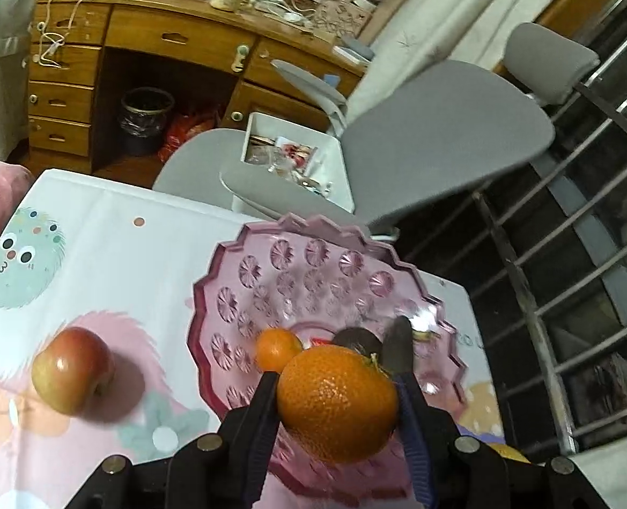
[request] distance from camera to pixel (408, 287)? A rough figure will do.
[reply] About 15 inches
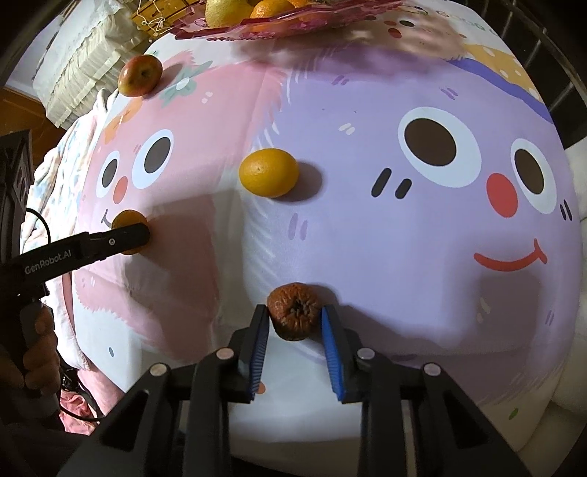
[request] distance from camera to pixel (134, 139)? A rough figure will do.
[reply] About 8 inches
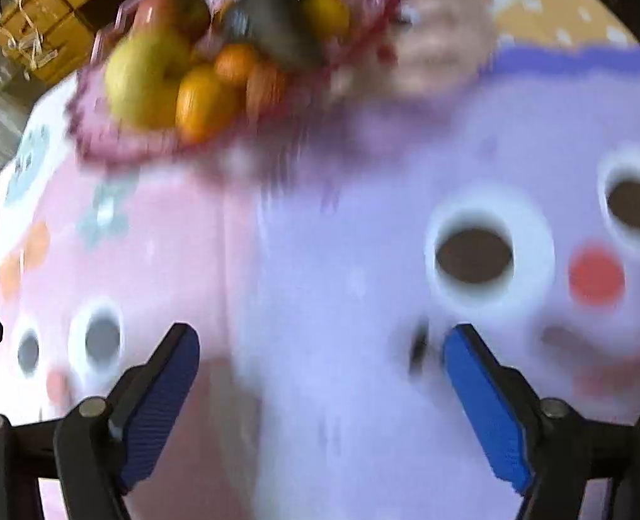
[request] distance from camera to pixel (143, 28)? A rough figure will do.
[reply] About 9 inches
